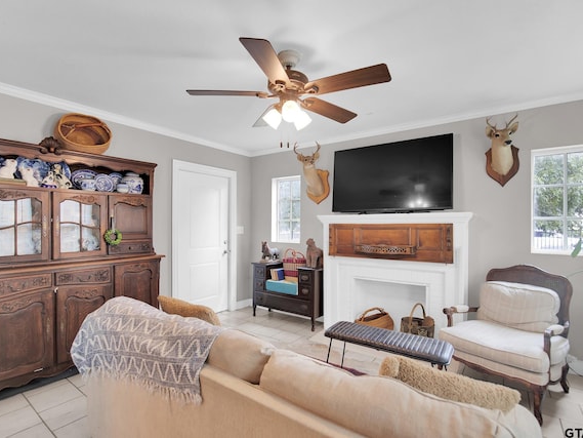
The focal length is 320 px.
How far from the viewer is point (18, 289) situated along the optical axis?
2409 mm

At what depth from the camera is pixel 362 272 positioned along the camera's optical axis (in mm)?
3723

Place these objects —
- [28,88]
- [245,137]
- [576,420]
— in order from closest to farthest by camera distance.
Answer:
[576,420] < [28,88] < [245,137]

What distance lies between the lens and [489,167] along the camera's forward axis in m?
3.21

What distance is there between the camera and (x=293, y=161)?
4.63 m

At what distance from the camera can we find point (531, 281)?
2.85 meters

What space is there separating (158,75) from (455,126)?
9.57 ft

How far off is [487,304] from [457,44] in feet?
7.03

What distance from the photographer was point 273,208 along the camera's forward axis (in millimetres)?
4868

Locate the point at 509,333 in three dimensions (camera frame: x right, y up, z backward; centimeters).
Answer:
(172, -90, -254)

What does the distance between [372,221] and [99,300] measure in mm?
2832

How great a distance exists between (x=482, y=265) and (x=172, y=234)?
348cm

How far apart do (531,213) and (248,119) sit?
9.69 feet

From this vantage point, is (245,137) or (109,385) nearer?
(109,385)

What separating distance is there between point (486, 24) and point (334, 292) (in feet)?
9.66

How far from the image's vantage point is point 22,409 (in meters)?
2.27

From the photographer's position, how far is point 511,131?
2906 mm

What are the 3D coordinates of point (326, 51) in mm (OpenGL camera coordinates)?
(227, 1095, -2100)

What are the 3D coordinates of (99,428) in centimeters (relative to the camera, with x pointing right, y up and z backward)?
(-109, -118, -180)

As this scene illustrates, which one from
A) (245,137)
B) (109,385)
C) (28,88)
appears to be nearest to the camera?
(109,385)

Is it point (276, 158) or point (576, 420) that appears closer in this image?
point (576, 420)

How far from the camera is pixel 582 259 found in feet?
9.26
